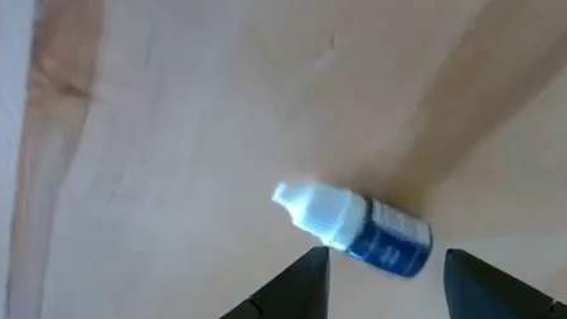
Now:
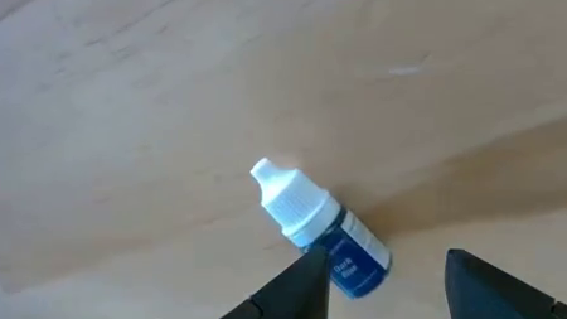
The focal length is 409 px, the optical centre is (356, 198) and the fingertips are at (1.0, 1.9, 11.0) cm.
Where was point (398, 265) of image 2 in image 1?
[439, 232]
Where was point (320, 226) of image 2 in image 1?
[352, 228]
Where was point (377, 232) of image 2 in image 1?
[408, 208]
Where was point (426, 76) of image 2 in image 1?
[344, 52]
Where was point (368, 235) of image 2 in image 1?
[400, 217]
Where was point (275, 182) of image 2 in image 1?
[298, 202]
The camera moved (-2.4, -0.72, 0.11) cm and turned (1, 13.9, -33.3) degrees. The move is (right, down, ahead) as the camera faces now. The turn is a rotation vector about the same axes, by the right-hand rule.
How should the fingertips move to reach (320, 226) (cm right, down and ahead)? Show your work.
In image 1: (352, 228)
Lens distortion: small
Corrected for the turn = (352, 228) rotated by (-1, -13.9, 33.3) degrees = (237, 200)
Disparity in x = 237 - 320 = -83 px
Pixels from centre = 237 - 356 = -119 px
Depth = (focal length · move right - pixels from centre · move ahead) / disparity = (409 · (-2.4) - (-119) · 0.11) / (-83) = (-981.6 - (-13.09)) / (-83) = -968.51 / (-83) = 11.7 cm
Right of the camera = (x - centre x) · depth / focal length = (320 - 356) · 11.7 / 409 = -1.0 cm
Down from the camera = (y - centre y) · depth / focal length = (226 - 198) · 11.7 / 409 = 0.8 cm
Offset = (right, down, depth) - fingertips = (-1.0, 0.8, 11.7) - (1.0, 1.9, 11.0) = (-2.0, -1.1, 0.7) cm
Would closing now pinch that exact spot? maybe
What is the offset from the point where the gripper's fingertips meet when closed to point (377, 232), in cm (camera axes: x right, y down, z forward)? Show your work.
In image 1: (408, 208)
Lens distortion: small
Corrected for the turn = (408, 208) rotated by (-1, -13.9, 33.3) degrees = (298, 214)
Disparity in x = 298 - 377 = -79 px
Pixels from centre = 298 - 356 = -58 px
Depth = (focal length · move right - pixels from centre · move ahead) / disparity = (409 · (-2.4) - (-58) · 0.11) / (-79) = (-981.6 - (-6.38)) / (-79) = -975.22 / (-79) = 12.3 cm
Right of the camera = (x - centre x) · depth / focal length = (377 - 356) · 12.3 / 409 = 0.6 cm
Down from the camera = (y - centre y) · depth / focal length = (232 - 198) · 12.3 / 409 = 1.0 cm
Offset = (right, down, depth) - fingertips = (0.6, 1.0, 12.3) - (1.0, 1.9, 11.0) = (-0.4, -0.9, 1.3) cm
Would closing now pinch that exact spot? no
